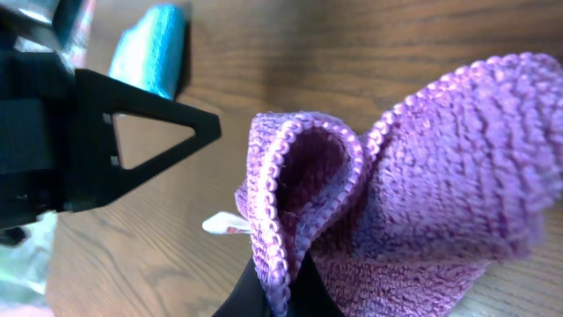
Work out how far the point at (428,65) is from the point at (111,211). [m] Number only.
0.498

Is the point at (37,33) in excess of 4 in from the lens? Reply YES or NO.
YES.

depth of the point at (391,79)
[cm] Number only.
19.0

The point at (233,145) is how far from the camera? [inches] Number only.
11.3

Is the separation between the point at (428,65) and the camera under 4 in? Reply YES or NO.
NO.

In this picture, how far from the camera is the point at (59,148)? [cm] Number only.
12.2

